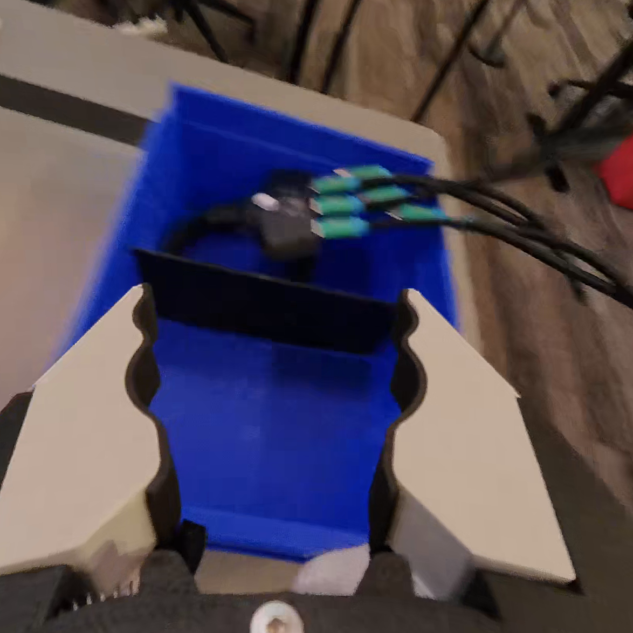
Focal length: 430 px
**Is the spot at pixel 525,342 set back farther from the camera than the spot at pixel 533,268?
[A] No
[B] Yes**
[A]

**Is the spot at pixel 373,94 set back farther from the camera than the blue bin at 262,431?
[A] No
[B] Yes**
[B]

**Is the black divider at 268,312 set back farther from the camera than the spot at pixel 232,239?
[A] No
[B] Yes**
[A]

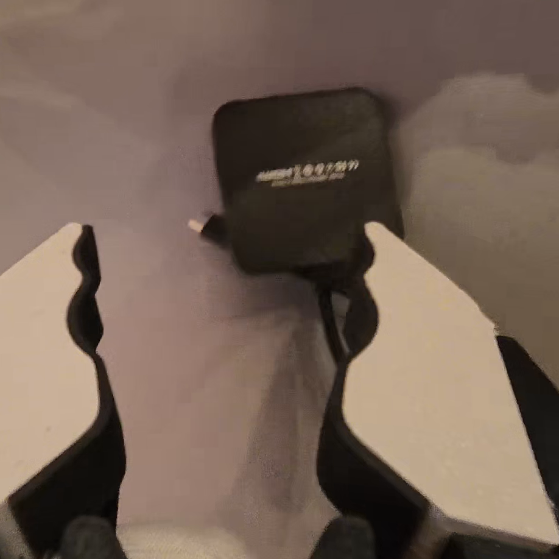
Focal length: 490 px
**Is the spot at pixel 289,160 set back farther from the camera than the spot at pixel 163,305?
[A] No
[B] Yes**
[A]

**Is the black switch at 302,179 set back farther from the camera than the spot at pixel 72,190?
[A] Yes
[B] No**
[B]

